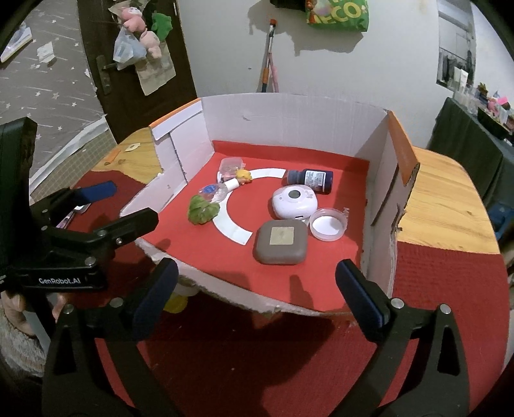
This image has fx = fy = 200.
(1) From the camera's view, which side of the dark blue bottle at [309, 179] should you push, right or left, to slide it toward the green leafy toy at [202, 209]?
Solution: right
(2) If the yellow cap at [175, 303] were shoved straight toward the dark blue bottle at [309, 179], which way would it slide in the camera's view, left or right?
Solution: right
(3) Would turning the camera right reduce the error in centring the yellow cap at [175, 303]?
Solution: no
